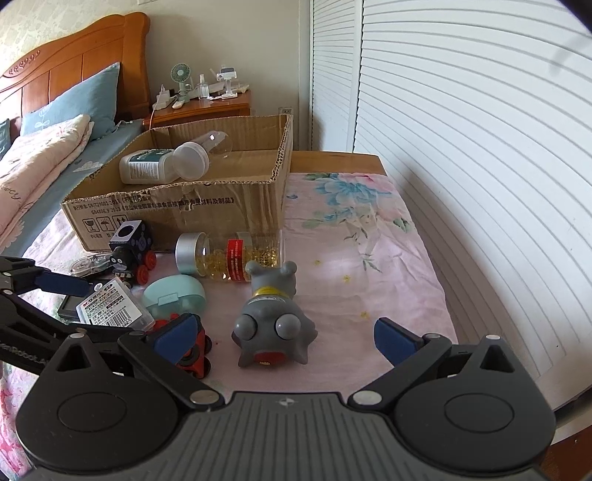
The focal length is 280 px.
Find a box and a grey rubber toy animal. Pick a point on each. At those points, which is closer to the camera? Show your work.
Box: pixel (239, 196), depth ~ 22.8 cm
Grey rubber toy animal: pixel (272, 331), depth ~ 17.3 cm
Compare the depths: 17.3 < 22.8
Closer: grey rubber toy animal
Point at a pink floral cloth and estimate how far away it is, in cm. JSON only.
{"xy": [352, 239], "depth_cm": 28.0}
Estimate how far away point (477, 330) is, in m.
0.33
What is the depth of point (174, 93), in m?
1.15
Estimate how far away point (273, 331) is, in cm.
17.3
